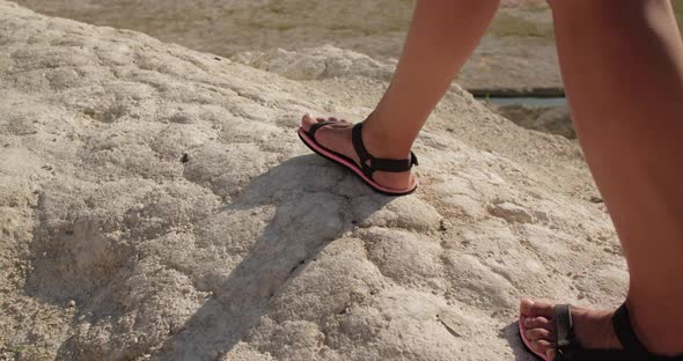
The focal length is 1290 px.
how long is the black and pink sandal at column 364, row 160 actually, not in the image
0.23 m
What gripper opening do I need for the black and pink sandal at column 364, row 160?
0.09 m
i need the depth for the black and pink sandal at column 364, row 160
2.27 m
